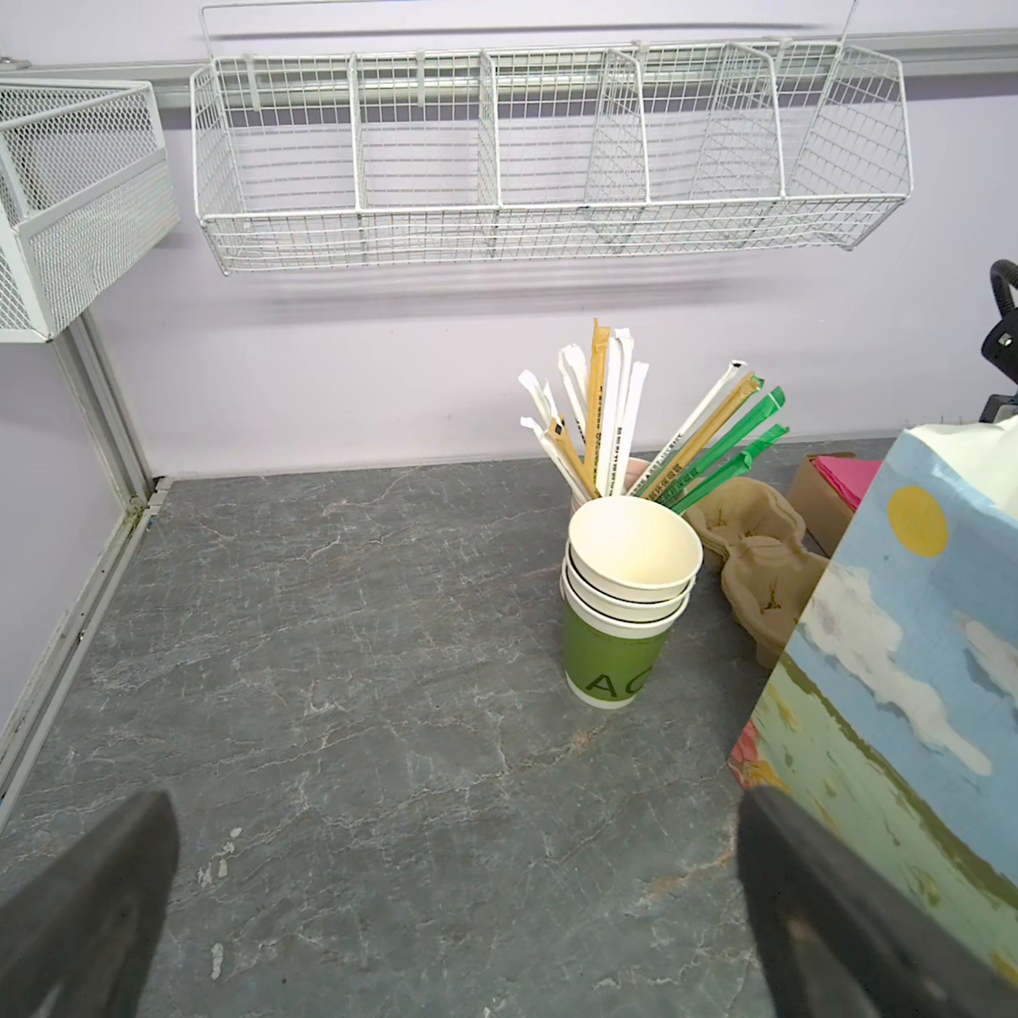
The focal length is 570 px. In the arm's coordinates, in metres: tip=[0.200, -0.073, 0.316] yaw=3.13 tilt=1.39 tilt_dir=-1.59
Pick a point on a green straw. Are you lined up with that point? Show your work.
Green straw: at (735, 468)
Going straight down, the gripper lands: below the picture
Offset right in the picture ≈ 0.207 m
Offset up in the picture ≈ 0.281 m
Picture right, in the arm's axes = (cos(yaw), sin(yaw)) = (cos(3.13), sin(3.13)) = (-1.000, 0.012)
Picture up, in the arm's axes = (-sin(yaw), cos(yaw)) = (-0.012, -1.000)
Move = offset right * picture right + offset up * picture up = 0.207 * (-1.000, 0.012) + 0.281 * (-0.012, -1.000) = (-0.210, -0.279) m
New position = tip + move = (0.200, -0.073) + (-0.210, -0.279) = (-0.010, -0.352) m
Length of the move = sqrt((-0.210)^2 + (-0.279)^2) = 0.349 m
Lined up (within 0.02 m)? 0.349 >= 0.02, so no
